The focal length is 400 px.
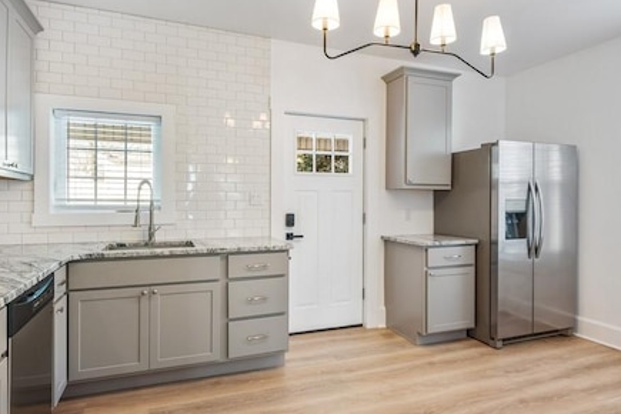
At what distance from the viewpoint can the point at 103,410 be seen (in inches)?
95.2

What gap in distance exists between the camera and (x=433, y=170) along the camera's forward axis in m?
3.95

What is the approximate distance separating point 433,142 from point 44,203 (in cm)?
336

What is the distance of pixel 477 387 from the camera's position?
2776 mm

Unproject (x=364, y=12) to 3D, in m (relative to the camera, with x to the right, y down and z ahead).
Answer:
(0.41, -1.50, 3.15)

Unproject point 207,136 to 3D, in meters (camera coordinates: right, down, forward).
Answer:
(-0.88, -0.60, 3.46)

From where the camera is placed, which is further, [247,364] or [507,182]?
[507,182]

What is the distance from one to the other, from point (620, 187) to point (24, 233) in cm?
487

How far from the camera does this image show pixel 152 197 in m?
3.25

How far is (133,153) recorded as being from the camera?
327 centimetres

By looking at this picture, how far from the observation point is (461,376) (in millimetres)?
2965

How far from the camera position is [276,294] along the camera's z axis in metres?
3.00

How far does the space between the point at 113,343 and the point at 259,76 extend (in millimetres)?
2450

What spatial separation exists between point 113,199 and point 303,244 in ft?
5.59

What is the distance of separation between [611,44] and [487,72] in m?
1.15

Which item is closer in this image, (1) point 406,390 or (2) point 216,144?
(1) point 406,390

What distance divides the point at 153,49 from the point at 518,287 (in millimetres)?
3739

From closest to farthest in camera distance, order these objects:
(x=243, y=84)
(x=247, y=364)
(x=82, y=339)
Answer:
(x=82, y=339) → (x=247, y=364) → (x=243, y=84)

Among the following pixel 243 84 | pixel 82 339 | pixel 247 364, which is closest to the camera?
pixel 82 339

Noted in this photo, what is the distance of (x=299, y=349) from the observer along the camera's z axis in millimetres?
3486

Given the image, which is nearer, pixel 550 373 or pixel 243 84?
pixel 550 373

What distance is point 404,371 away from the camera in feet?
9.93

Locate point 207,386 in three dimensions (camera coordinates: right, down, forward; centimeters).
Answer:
(-72, 125, 276)
